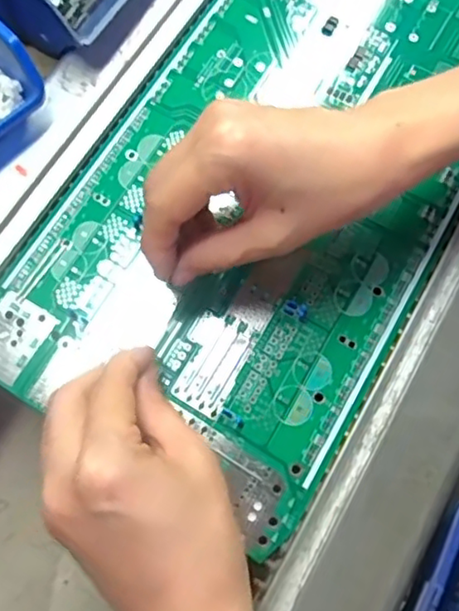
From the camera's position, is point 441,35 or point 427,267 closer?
point 427,267

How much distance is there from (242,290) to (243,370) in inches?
1.62

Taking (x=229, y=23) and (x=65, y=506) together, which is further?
(x=229, y=23)

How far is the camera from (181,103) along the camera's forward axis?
1.116 feet

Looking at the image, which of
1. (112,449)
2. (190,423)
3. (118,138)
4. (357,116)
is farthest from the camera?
(118,138)

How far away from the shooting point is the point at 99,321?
1.026ft

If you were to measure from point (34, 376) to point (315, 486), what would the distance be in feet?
0.475

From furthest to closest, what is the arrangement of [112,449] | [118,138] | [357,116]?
[118,138] → [357,116] → [112,449]

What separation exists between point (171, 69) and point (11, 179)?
0.113 metres

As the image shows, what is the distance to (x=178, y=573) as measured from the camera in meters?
0.231

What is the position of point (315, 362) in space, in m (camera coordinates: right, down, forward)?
(0.042, 0.027, 0.305)

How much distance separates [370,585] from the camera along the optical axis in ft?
0.898

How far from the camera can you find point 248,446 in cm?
29.7

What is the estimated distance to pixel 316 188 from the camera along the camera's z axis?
237mm

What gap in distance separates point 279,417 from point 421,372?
0.070 m

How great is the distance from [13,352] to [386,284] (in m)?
0.192

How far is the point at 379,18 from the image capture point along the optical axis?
35.4 cm

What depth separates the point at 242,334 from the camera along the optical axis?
309mm

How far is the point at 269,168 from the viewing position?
23.2cm

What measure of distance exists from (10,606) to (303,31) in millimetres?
382

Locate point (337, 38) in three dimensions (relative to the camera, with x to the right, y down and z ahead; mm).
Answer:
(65, -159, 351)

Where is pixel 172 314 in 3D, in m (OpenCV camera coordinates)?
(-0.029, 0.004, 0.312)

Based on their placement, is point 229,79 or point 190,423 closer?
point 190,423
